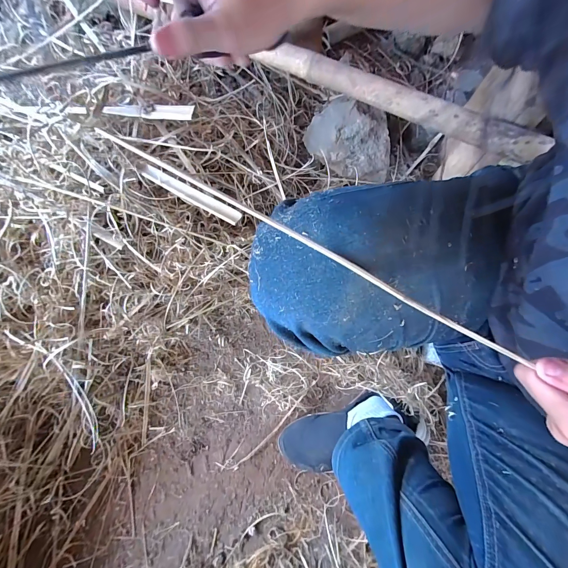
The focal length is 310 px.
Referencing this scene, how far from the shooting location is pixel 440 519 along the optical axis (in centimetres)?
31.2

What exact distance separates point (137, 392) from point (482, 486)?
57.9 centimetres

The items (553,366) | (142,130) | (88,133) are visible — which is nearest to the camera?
(553,366)

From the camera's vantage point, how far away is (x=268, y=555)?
54.0 cm

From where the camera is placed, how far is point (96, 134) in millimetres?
515

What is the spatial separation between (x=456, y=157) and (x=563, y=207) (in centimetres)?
37.1

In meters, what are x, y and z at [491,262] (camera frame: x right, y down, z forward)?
(0.194, -0.020, 0.286)

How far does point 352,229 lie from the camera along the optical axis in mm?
209

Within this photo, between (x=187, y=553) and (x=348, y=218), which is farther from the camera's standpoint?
(x=187, y=553)

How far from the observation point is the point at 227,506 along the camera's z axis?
57.8 centimetres

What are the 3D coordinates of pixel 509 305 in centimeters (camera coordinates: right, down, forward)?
(22.7, 2.2, 30.6)

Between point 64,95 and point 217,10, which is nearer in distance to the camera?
point 217,10

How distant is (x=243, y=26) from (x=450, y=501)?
1.603 ft

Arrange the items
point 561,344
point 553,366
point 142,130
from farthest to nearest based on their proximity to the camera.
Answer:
point 142,130, point 561,344, point 553,366

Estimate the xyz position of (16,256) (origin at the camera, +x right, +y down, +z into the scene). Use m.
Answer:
(-0.449, -0.045, 0.513)

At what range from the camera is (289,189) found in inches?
25.82

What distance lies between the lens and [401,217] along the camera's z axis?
229 millimetres

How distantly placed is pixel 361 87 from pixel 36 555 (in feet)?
3.21

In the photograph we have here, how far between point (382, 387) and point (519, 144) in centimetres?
42.5

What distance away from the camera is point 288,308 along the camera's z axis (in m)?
0.22

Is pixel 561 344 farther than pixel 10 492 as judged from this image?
No

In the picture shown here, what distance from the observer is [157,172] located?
0.51 metres

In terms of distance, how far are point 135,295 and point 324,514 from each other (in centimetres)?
52.8
